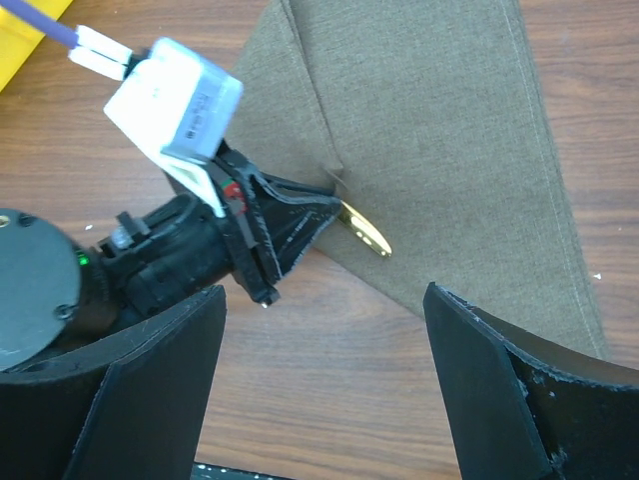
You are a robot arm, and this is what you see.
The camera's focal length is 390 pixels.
the surface at <401, 251> vs the surface at <70, 36> closest:
The surface at <70, 36>.
camera range to the surface at <88, 378>:
0.07 metres.
3D dist the surface at <158, 222> to the surface at <70, 36>:
0.09 metres.
less depth (the surface at <158, 222> vs the surface at <525, 265>):
The surface at <158, 222>.
the surface at <308, 297> z distance from camera:
0.37 metres.
